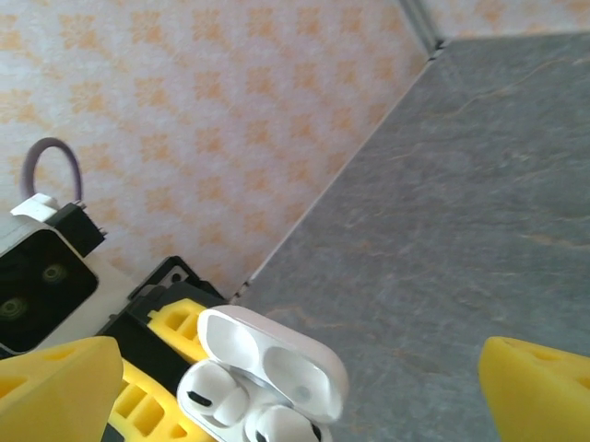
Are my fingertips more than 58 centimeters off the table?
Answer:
nope
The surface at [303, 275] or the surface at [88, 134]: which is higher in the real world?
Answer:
surface at [88, 134]
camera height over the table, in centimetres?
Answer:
40.6
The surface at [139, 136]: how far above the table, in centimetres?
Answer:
31.3
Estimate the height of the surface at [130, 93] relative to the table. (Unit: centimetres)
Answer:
36.5
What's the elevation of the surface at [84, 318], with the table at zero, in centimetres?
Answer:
35.1
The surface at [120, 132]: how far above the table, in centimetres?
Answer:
33.9
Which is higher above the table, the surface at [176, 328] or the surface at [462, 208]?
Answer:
surface at [176, 328]
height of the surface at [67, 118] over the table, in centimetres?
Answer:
40.8
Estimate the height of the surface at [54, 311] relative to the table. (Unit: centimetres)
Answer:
36.7
